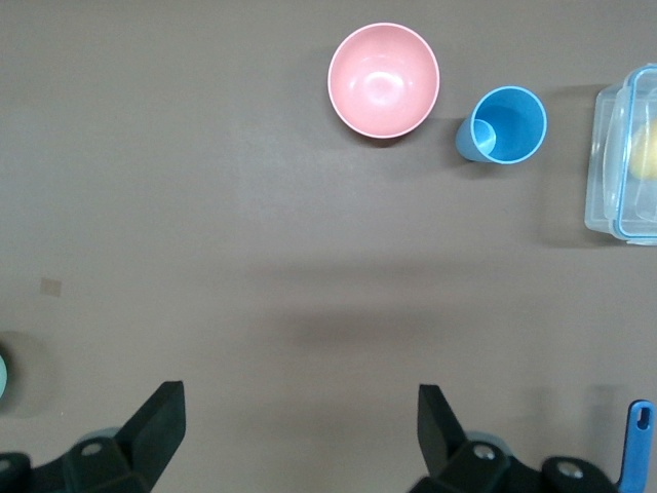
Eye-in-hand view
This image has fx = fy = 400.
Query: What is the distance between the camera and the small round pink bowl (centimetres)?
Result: 51 centimetres
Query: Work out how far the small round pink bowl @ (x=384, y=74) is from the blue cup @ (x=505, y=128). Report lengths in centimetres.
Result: 17 centimetres
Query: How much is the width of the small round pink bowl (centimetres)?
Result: 13 centimetres
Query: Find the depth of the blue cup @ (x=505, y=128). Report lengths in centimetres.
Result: 50 centimetres
